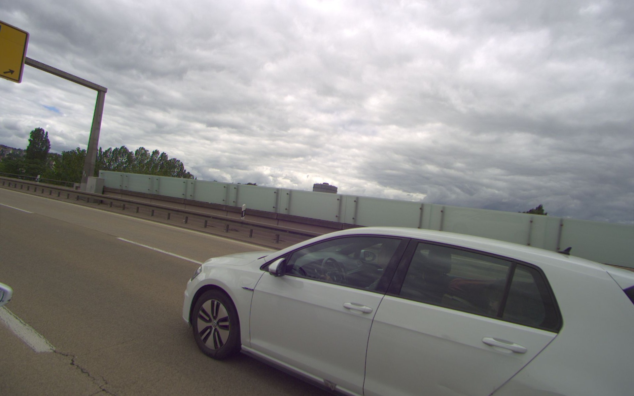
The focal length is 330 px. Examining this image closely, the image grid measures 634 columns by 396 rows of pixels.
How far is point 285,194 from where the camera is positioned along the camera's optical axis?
13211 millimetres

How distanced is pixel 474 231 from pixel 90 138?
2397 centimetres

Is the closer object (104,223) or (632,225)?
(632,225)

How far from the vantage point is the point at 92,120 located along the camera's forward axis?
21.9 meters

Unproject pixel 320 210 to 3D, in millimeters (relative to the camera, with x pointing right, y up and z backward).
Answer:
(69, -130, -12397)

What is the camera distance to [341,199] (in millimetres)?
11958

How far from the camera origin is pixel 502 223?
924 centimetres

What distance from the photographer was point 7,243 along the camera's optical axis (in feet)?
21.4

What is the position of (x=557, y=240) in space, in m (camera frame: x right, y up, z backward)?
(6.32, -0.86, -8.60)

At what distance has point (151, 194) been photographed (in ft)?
59.1

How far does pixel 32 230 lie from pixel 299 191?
8.13 meters

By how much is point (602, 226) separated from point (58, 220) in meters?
16.0

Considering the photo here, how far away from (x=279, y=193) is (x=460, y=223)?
7045 millimetres

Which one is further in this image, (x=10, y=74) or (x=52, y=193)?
(x=52, y=193)

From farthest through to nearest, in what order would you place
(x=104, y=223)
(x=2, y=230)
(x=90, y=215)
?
(x=90, y=215), (x=104, y=223), (x=2, y=230)

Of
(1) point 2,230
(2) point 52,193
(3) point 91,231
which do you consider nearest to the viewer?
(1) point 2,230

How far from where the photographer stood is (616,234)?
8.00 m

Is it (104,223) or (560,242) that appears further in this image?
(104,223)

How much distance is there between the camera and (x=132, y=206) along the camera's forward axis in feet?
54.7

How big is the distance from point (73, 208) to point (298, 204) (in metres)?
11.8

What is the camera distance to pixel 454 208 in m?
9.90

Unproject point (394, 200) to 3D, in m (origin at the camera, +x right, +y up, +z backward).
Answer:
(2.53, 0.22, -10.90)

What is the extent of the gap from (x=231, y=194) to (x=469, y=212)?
997 cm
